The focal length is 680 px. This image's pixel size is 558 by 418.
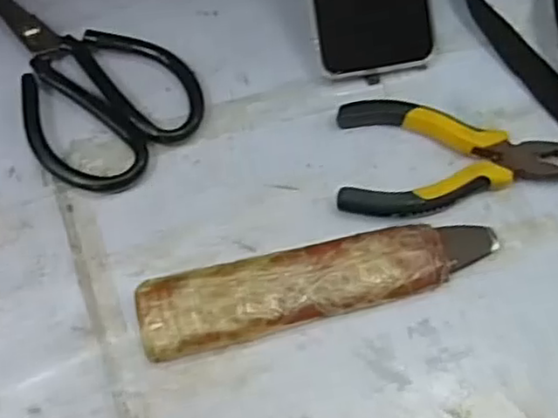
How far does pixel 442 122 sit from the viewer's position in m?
0.393

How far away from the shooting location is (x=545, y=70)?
1.400 feet

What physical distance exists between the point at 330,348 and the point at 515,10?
0.262m

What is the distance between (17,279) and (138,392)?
0.290ft

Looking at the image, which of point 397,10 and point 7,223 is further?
point 397,10

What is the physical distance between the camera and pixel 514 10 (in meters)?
0.450

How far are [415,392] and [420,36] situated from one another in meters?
0.210

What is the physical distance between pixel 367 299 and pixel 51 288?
0.535 feet

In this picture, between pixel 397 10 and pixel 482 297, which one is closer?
pixel 482 297

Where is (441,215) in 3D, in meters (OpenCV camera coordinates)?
(0.090, 0.003, 0.380)

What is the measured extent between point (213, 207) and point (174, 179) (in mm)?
28

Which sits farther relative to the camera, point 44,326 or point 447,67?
point 447,67

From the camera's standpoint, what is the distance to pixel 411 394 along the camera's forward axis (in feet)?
1.131

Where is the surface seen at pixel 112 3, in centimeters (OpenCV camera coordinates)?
(-10.8, -13.4, 43.3)

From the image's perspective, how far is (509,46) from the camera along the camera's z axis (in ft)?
1.422

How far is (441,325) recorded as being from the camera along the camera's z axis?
358mm

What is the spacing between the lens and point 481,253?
368 mm

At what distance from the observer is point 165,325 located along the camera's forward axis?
338 mm

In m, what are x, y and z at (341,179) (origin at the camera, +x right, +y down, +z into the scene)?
(0.036, -0.018, 0.392)

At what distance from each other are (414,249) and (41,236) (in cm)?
19.9

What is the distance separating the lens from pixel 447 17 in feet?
1.445
